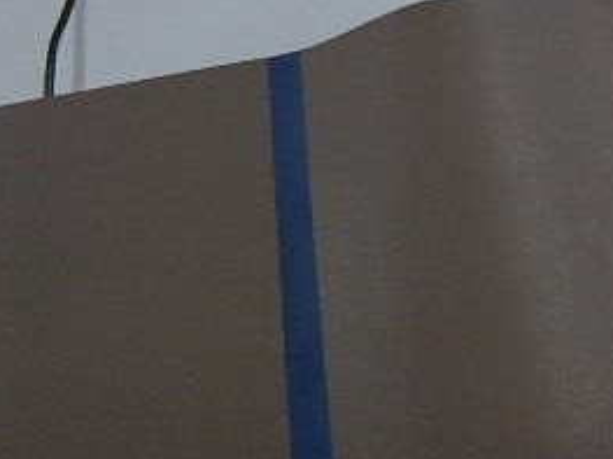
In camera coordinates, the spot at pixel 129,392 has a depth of 28.2 cm.
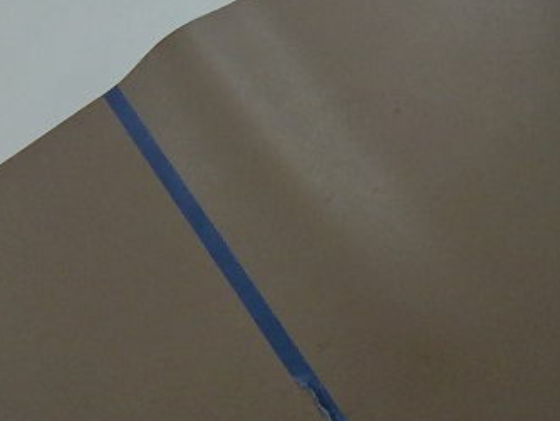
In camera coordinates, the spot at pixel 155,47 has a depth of 46.2 cm.
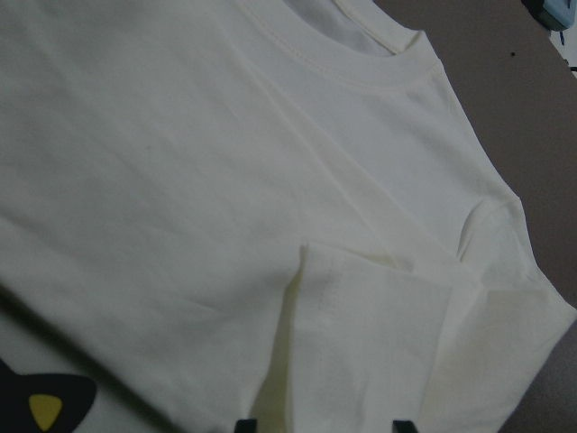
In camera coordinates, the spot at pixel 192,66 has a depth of 18.7 cm.
